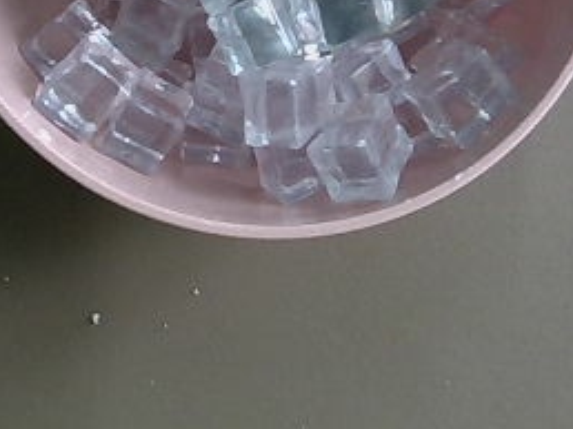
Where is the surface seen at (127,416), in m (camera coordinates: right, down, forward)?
(-0.057, 0.072, 0.370)

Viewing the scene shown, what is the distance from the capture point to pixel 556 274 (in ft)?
1.254

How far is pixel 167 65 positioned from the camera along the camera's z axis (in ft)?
1.052

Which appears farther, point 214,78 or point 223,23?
point 214,78

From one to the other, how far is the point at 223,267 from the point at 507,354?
10.8 centimetres

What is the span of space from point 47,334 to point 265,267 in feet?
0.268

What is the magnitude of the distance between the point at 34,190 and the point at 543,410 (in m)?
0.200

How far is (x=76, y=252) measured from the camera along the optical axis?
0.370 m

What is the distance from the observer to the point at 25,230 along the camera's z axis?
0.368 metres

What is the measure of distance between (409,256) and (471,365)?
45 mm

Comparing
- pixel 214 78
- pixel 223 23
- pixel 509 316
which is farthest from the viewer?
pixel 509 316

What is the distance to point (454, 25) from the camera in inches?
12.82

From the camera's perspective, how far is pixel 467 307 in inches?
14.95

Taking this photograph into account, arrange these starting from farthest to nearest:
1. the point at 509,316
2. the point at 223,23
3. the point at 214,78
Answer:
the point at 509,316
the point at 214,78
the point at 223,23

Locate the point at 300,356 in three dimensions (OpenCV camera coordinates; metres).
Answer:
(0.005, 0.051, 0.375)

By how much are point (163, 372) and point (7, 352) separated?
0.056 metres

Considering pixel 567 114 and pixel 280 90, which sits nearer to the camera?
pixel 280 90

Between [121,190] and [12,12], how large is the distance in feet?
0.261

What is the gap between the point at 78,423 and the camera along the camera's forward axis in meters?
0.368

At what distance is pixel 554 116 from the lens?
384 millimetres

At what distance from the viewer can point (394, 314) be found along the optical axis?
1.239 ft

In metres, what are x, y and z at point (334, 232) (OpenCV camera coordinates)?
(0.013, 0.005, 0.281)

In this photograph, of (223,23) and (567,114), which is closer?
(223,23)
